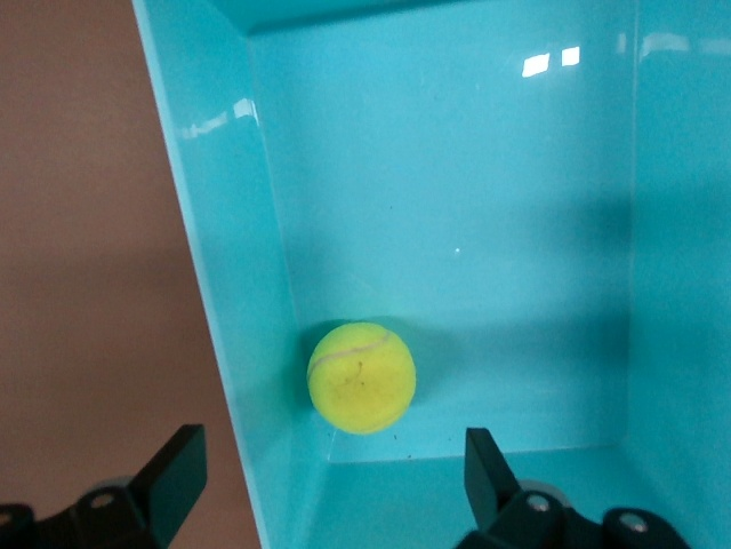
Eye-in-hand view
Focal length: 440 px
[INFO] lens-to-point [186, 296] distance: 30 centimetres
[INFO] lens-to-point [353, 386] distance: 24 centimetres
[INFO] lens-to-point [327, 20] distance: 25 centimetres
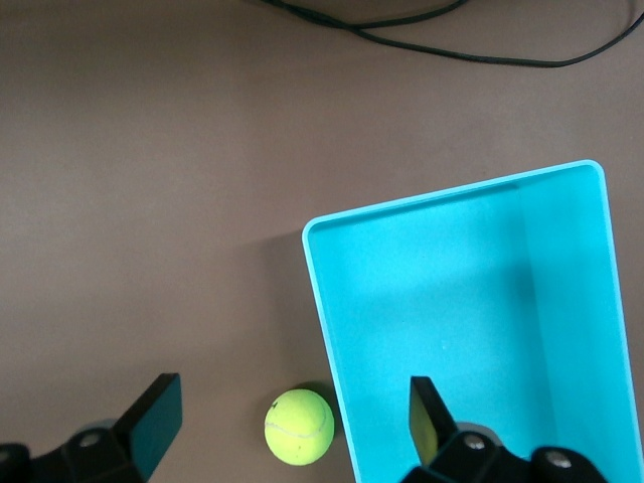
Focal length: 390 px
[INFO] lens-to-point [38, 368] distance: 38 centimetres
[INFO] lens-to-point [551, 277] distance: 38 centimetres
[INFO] lens-to-point [38, 126] distance: 36 centimetres
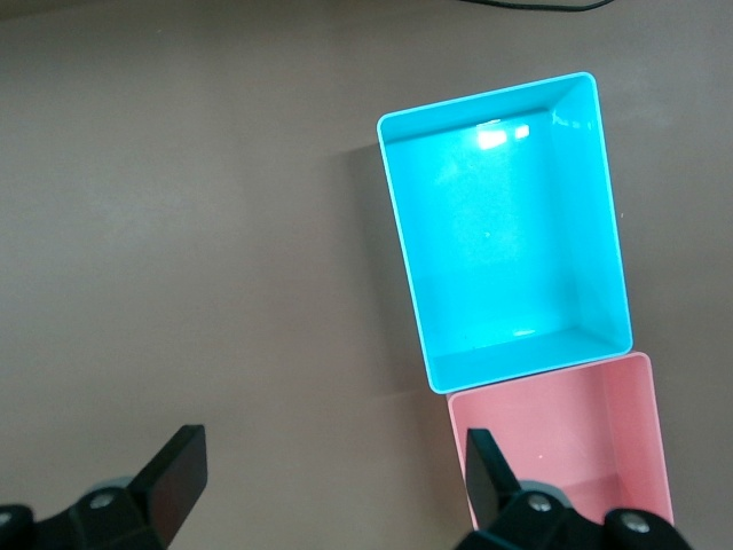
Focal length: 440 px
[INFO] lens-to-point [416, 280] distance: 60 centimetres
[INFO] lens-to-point [481, 136] distance: 58 centimetres
[INFO] lens-to-point [323, 453] distance: 63 centimetres
